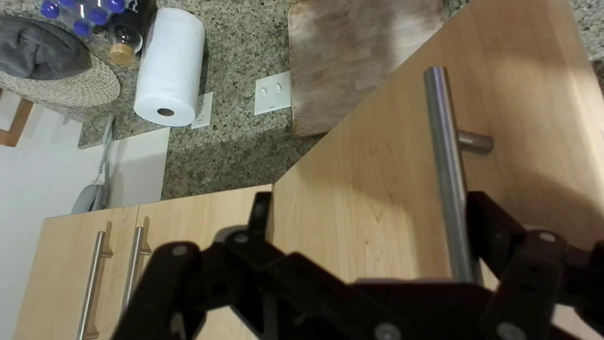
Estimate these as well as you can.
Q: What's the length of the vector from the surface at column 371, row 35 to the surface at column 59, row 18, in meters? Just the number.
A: 0.707
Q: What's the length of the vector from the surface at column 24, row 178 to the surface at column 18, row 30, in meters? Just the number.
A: 0.857
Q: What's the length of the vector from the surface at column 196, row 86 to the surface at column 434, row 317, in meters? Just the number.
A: 0.953
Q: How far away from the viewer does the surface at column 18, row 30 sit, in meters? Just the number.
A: 0.816
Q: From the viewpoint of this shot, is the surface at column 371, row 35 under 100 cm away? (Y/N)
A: Y
